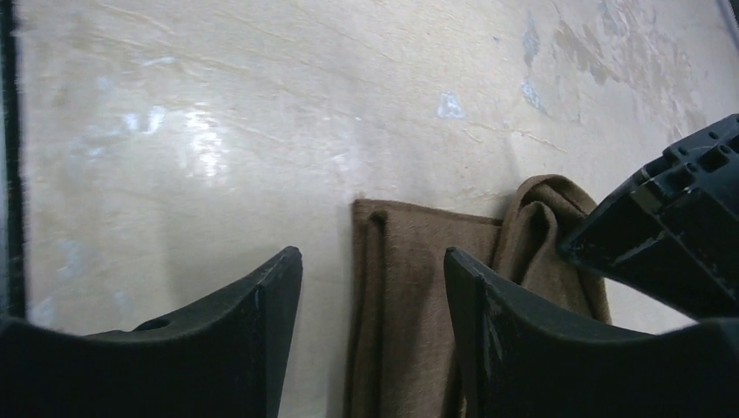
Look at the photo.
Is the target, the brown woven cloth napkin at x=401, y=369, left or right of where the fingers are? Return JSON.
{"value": "right"}
